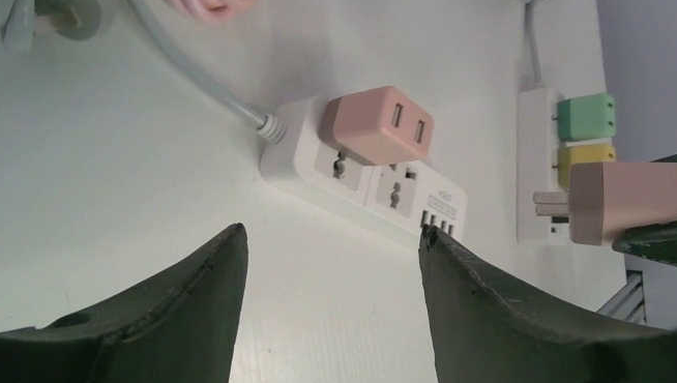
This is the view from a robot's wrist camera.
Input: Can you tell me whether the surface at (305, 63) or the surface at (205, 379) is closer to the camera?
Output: surface at (205, 379)
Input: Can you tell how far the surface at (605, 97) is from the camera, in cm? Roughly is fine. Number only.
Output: 42
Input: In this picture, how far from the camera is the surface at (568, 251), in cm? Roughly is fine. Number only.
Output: 53
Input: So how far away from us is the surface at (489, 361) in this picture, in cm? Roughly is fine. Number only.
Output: 8
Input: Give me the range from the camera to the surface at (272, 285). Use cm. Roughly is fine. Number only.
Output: 25
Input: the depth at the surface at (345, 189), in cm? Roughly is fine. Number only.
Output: 25
